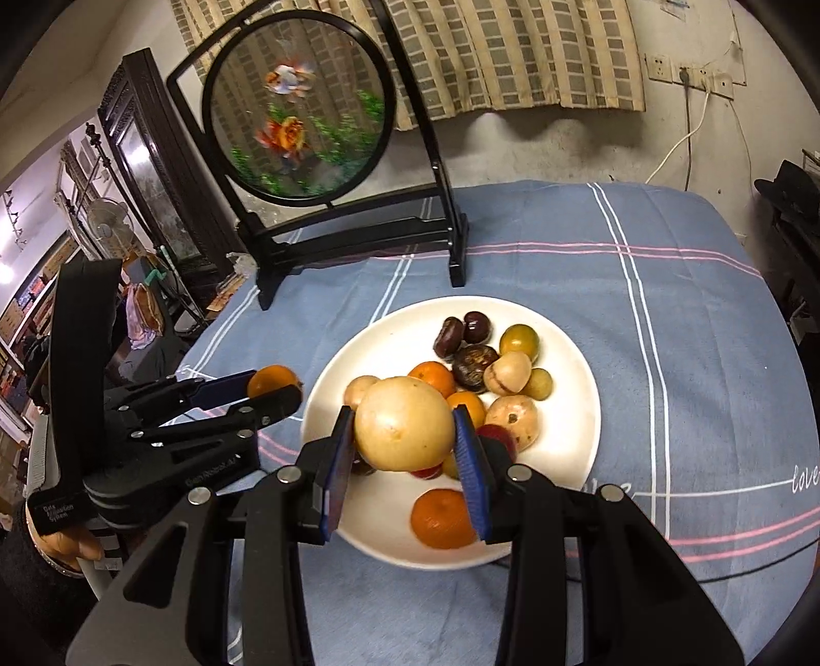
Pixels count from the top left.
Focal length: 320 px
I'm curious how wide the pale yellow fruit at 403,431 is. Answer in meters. ~0.036 m
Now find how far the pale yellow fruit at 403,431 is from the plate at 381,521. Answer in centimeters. ~16.1 cm
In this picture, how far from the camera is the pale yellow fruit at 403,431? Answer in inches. ~4.1 in
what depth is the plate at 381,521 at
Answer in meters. ~0.216 m
